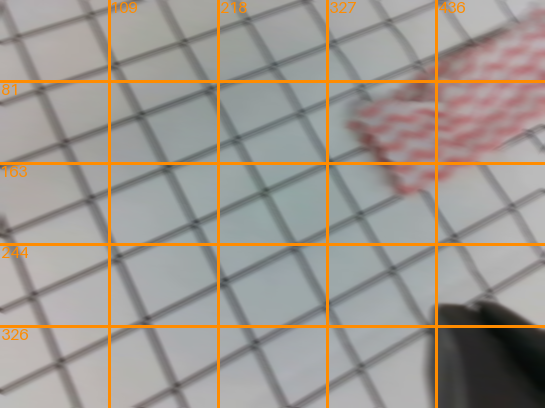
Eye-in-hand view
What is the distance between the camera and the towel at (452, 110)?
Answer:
Roughly 36.1cm.
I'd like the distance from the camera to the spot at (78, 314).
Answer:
Roughly 29.1cm.
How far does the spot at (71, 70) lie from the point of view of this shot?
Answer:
Roughly 34.2cm.
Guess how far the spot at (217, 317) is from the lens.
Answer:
Roughly 30.0cm.
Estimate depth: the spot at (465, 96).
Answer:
Roughly 36.7cm.
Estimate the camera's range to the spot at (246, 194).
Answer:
Roughly 32.8cm.
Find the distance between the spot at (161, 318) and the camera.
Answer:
Roughly 29.6cm.
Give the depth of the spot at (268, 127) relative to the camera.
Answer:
Roughly 34.7cm.
